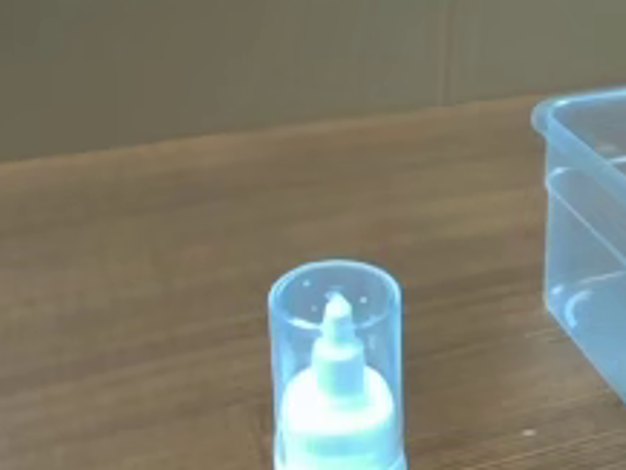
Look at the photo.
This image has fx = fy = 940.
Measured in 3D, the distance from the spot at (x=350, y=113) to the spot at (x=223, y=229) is 17 cm.
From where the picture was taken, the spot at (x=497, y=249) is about 49 cm away.
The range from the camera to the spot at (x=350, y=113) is 65 cm.
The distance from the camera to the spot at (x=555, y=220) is 40 cm.
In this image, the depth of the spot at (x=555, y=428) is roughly 37 cm.
